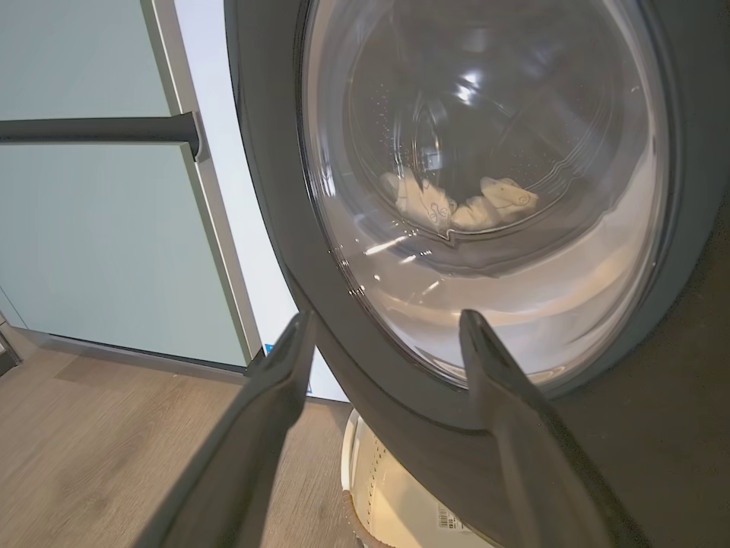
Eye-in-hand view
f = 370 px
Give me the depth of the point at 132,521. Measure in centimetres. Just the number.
57.8
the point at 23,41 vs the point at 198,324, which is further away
point at 198,324
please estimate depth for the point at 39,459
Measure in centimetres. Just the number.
66.6
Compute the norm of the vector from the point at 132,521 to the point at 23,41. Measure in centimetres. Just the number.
66.6
